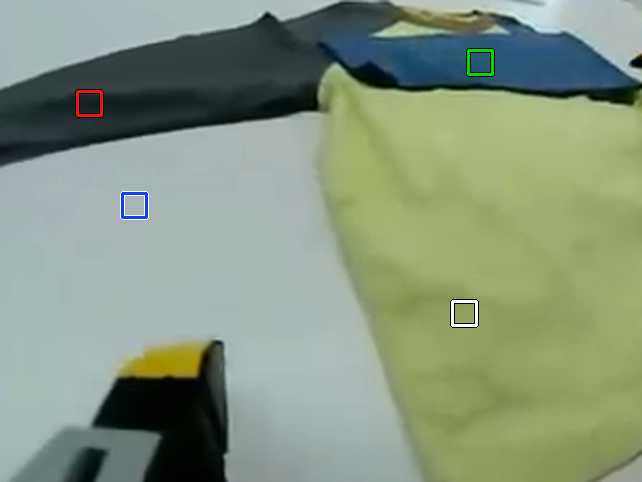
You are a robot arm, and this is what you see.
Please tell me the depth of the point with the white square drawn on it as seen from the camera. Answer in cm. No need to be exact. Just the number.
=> 17
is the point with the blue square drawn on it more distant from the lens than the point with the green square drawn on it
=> no
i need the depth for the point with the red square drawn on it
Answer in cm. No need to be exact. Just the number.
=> 25
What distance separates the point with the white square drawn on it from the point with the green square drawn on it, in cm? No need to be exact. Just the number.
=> 25
